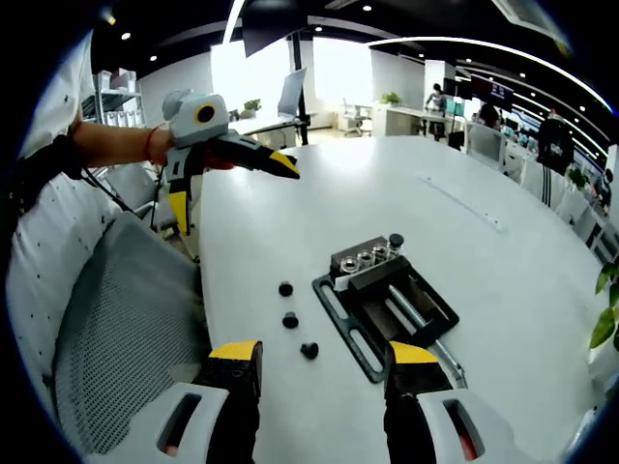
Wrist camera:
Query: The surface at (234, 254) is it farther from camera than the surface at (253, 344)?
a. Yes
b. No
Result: a
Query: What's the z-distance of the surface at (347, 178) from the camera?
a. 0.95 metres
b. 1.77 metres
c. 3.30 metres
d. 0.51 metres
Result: d
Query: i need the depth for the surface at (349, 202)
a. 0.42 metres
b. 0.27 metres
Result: a
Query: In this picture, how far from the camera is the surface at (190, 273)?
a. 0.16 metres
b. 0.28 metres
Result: b
